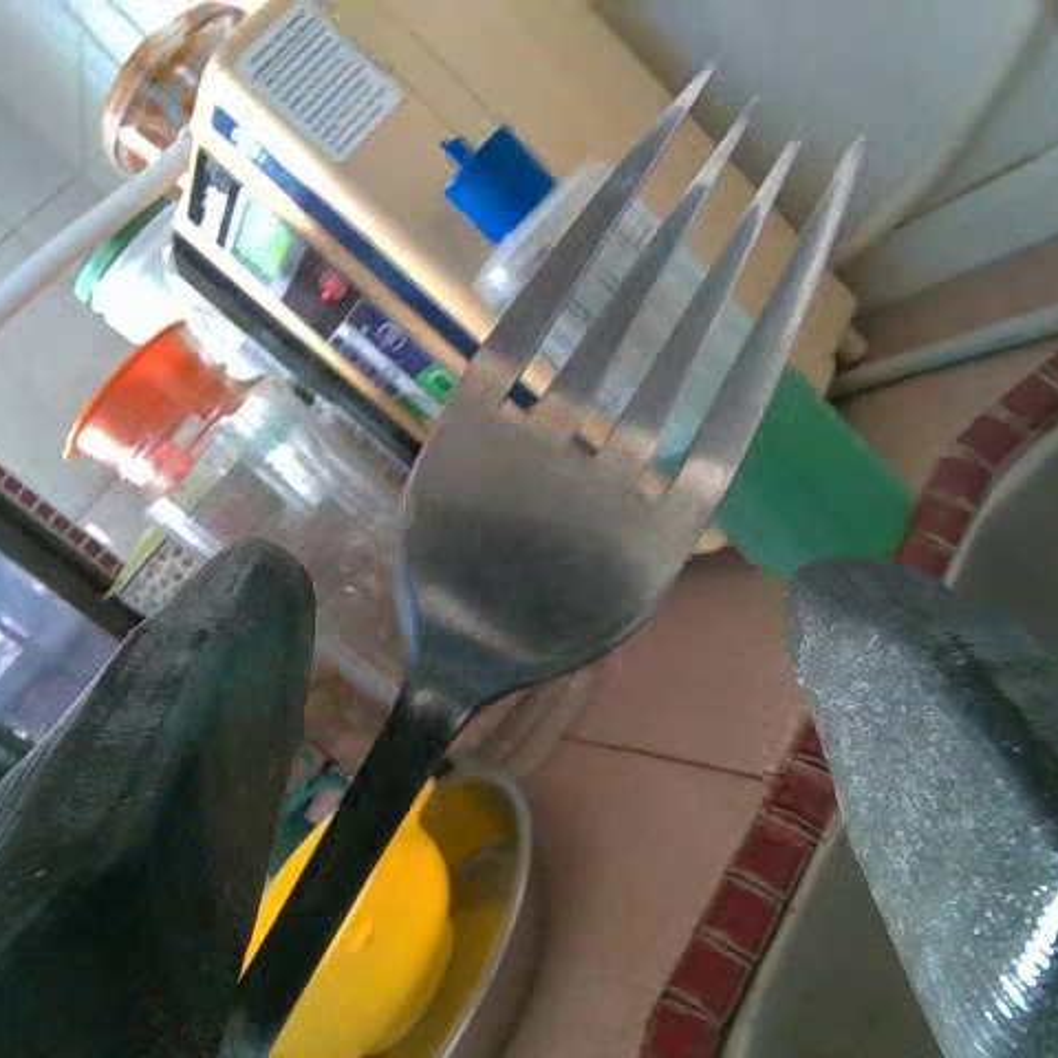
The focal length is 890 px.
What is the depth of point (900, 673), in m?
0.077
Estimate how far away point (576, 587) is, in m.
0.109
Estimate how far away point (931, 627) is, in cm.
7.8
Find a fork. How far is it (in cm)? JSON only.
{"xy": [547, 538], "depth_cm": 11.2}
